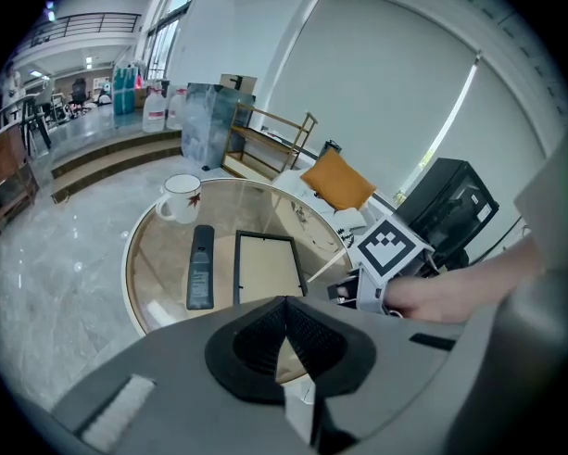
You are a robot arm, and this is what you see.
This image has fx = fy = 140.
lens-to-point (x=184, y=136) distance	115 cm
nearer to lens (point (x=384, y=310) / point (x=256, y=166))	Point (x=384, y=310)
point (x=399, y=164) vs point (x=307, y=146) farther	Point (x=307, y=146)
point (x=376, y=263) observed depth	14 cm
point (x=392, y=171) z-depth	116 cm
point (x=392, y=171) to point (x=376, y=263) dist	154 cm
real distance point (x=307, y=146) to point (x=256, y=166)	61 cm
